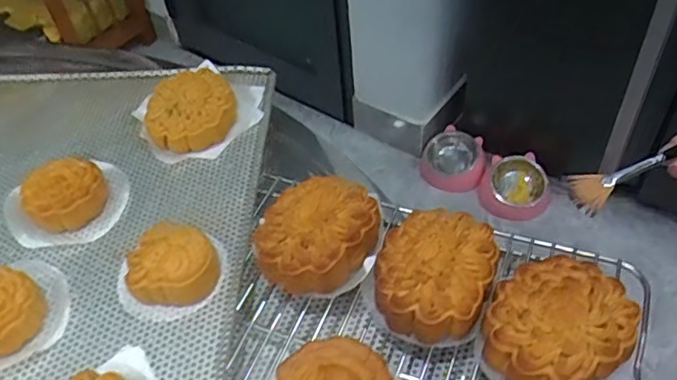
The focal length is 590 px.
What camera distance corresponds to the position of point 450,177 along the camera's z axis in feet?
4.506

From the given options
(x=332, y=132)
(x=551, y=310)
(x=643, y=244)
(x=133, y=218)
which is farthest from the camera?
(x=332, y=132)

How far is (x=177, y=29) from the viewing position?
2.139m

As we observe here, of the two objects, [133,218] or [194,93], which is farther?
[194,93]

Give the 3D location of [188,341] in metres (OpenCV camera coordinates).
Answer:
(-0.098, 0.099, 0.389)

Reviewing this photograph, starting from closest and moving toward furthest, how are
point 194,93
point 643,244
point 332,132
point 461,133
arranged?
point 194,93 → point 643,244 → point 461,133 → point 332,132

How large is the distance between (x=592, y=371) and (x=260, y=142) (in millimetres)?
318

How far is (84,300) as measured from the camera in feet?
1.376

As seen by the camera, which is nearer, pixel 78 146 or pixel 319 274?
pixel 319 274

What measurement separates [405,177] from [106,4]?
125.7cm

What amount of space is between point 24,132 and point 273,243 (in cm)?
29.6

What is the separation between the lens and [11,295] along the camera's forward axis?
394 mm

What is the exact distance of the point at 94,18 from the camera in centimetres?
195.1

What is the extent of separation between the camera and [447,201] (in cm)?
142.1

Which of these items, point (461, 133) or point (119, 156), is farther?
point (461, 133)

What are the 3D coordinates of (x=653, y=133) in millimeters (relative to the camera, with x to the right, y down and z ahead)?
(603, -109, 1138)

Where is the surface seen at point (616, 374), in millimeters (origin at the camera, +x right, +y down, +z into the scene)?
(162, 108, 346)

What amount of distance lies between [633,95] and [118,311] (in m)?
0.901

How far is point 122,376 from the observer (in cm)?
37.2

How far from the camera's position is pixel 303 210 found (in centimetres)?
40.5

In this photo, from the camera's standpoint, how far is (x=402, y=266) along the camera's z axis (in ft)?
1.225

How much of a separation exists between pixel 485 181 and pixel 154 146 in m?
0.960

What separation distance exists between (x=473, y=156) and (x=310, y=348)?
1.177 metres
